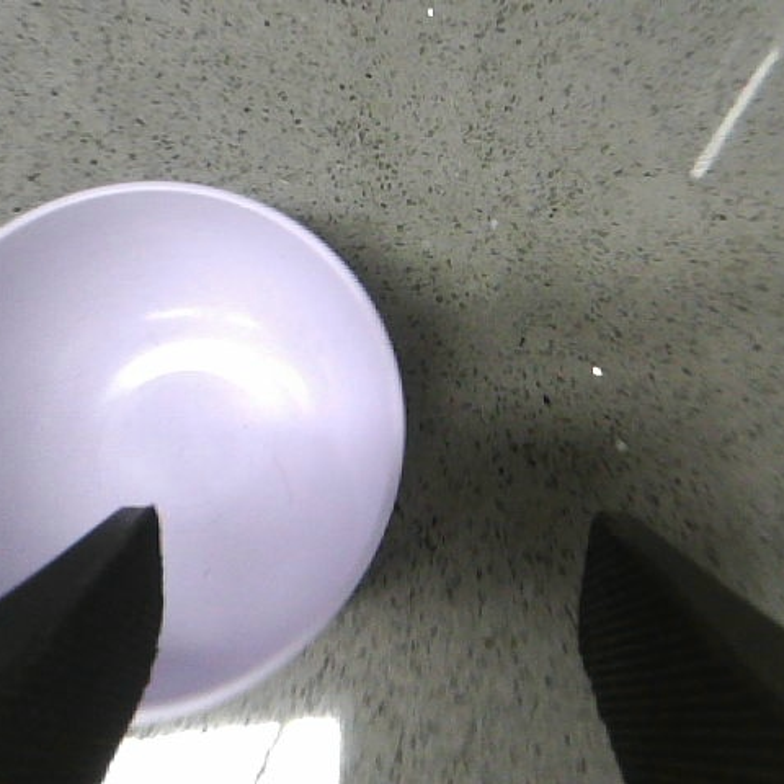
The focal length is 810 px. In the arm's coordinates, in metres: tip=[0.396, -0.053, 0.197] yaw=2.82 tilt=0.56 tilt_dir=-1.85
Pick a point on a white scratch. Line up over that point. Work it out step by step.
White scratch: pixel (704, 159)
Where the gripper would land: (380, 549)
Error right in the image: about 0.113 m
Error up in the image: about 0.136 m
Image right, in the arm's axes = (cos(yaw), sin(yaw)) = (cos(2.82), sin(2.82)) = (-0.949, 0.316)
Image up, in the arm's axes = (-sin(yaw), cos(yaw)) = (-0.316, -0.949)
Move = error right * image right + error up * image up = 0.113 * (-0.949, 0.316) + 0.136 * (-0.316, -0.949) = (-0.150, -0.093) m
Goal = tip + move = (0.396, -0.053) + (-0.150, -0.093) = (0.246, -0.146) m
Length of the move = sqrt((-0.150)^2 + (-0.093)^2) = 0.176 m
Lined up to begin with (within 0.02 m)? 0.176 >= 0.02, so no
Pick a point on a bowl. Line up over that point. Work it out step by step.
Bowl: pixel (157, 343)
Where the gripper would land: (380, 549)
Error right in the image: about -0.071 m
Error up in the image: about 0.061 m
Image right, in the arm's axes = (cos(yaw), sin(yaw)) = (cos(2.82), sin(2.82)) = (-0.949, 0.316)
Image up, in the arm's axes = (-sin(yaw), cos(yaw)) = (-0.316, -0.949)
Move = error right * image right + error up * image up = -0.071 * (-0.949, 0.316) + 0.061 * (-0.316, -0.949) = (0.048, -0.080) m
Goal = tip + move = (0.396, -0.053) + (0.048, -0.080) = (0.444, -0.133) m
Length of the move = sqrt(0.048^2 + (-0.080)^2) = 0.093 m
Lined up to begin with (within 0.02 m)? 0.093 >= 0.02, so no
